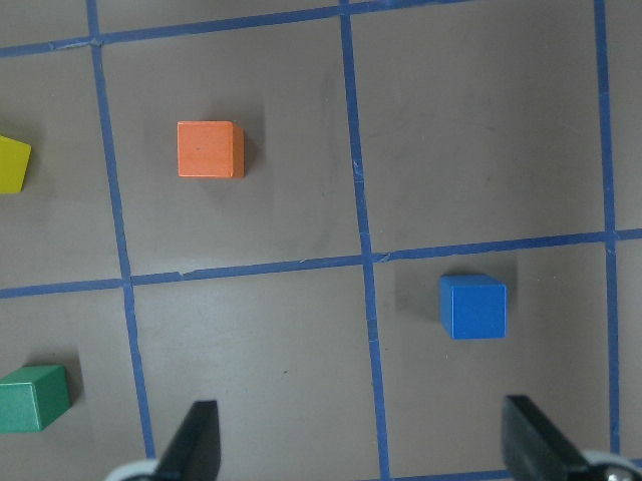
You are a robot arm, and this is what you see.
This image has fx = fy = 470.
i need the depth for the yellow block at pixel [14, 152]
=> 0.441 m.
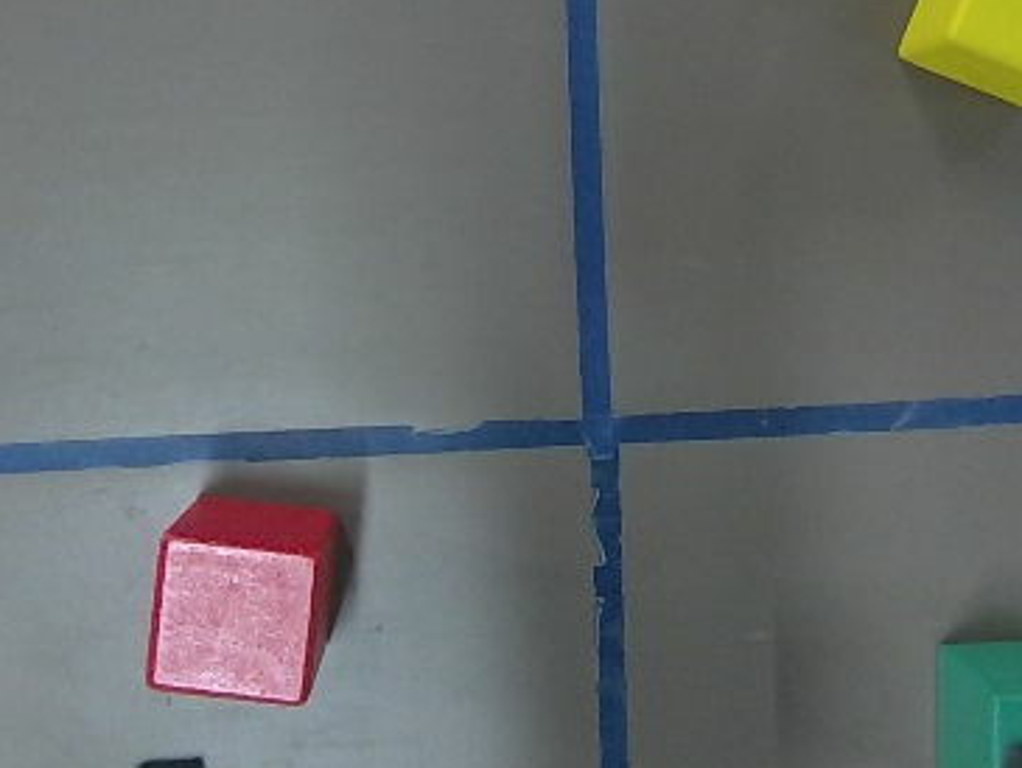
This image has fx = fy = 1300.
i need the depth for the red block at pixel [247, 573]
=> 0.386 m.
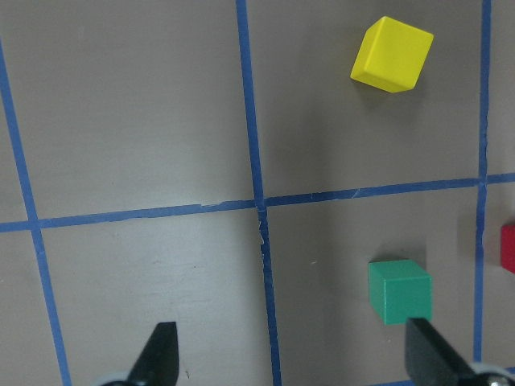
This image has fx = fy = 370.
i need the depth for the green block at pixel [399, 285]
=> 0.365 m.
